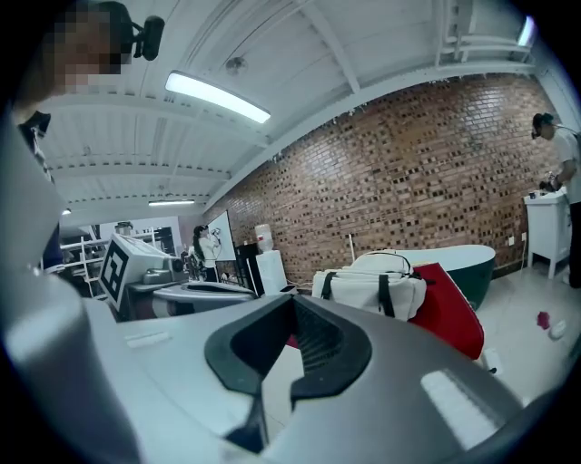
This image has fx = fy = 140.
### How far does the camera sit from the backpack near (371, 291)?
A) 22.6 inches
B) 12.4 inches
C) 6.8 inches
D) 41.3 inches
B

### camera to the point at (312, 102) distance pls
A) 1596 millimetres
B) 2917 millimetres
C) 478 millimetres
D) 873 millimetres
A

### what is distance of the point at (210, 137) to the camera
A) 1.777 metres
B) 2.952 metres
A

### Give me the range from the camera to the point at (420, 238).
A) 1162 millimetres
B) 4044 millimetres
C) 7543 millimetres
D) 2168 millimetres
A

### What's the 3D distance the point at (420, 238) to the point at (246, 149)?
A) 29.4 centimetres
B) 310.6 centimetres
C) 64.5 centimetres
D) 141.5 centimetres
B

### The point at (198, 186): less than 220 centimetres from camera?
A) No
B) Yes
A

